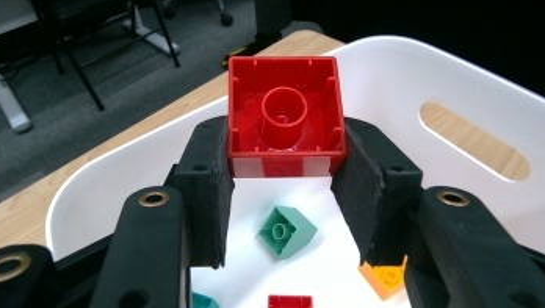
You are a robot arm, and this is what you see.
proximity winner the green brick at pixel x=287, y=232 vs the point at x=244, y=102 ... The point at x=244, y=102.
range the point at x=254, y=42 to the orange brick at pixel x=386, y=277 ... 158.0 cm.
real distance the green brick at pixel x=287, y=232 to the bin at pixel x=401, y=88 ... 14.6 cm.
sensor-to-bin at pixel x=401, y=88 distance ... 26.7 cm.
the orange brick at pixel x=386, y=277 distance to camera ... 25.1 cm.
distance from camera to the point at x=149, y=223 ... 6.5 cm.
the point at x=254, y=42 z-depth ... 168.5 cm.
